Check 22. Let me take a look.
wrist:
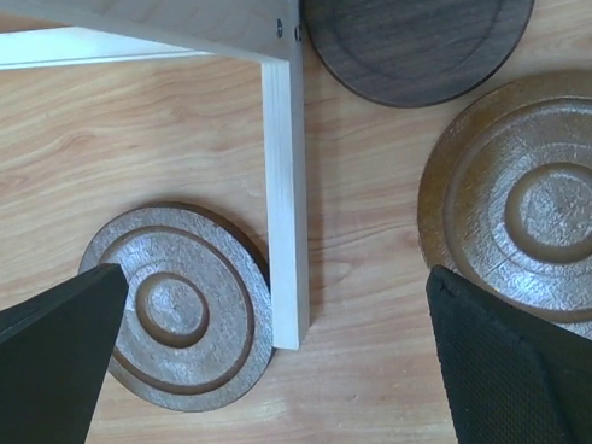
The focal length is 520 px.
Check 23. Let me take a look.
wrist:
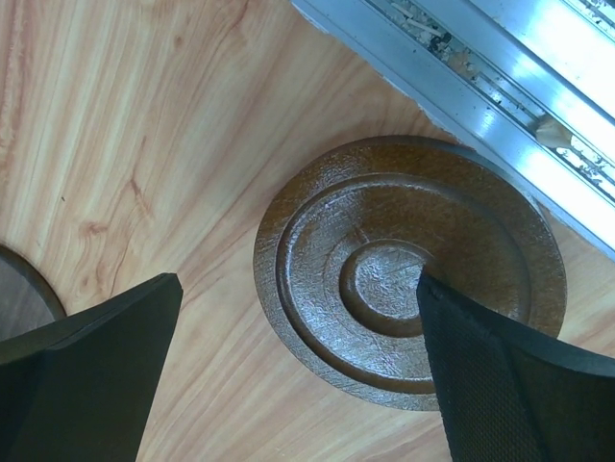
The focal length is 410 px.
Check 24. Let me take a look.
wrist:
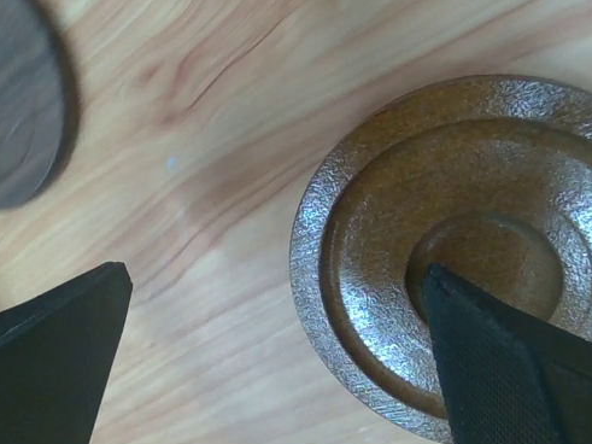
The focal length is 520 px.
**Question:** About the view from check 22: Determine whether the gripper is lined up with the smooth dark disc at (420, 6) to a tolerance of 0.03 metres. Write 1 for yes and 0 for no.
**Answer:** 0

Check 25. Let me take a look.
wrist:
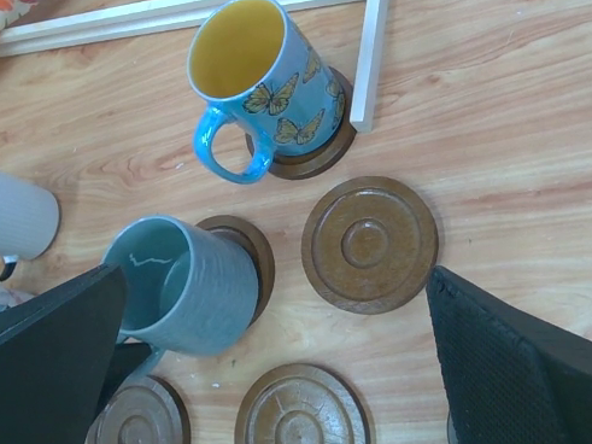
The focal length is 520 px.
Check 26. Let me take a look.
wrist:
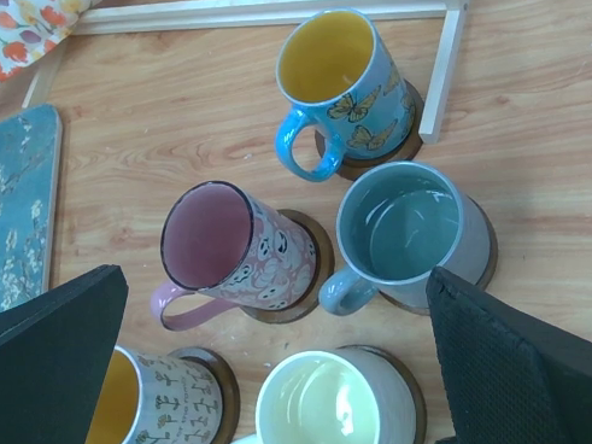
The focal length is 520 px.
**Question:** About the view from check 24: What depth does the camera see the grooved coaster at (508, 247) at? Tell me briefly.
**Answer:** The depth of the grooved coaster at (508, 247) is 0.135 metres.

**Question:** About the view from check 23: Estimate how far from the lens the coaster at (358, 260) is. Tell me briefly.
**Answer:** From where the picture was taken, the coaster at (358, 260) is about 0.149 metres away.

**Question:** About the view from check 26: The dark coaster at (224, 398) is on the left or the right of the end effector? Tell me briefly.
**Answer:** To reach the dark coaster at (224, 398), the hand has to go left.

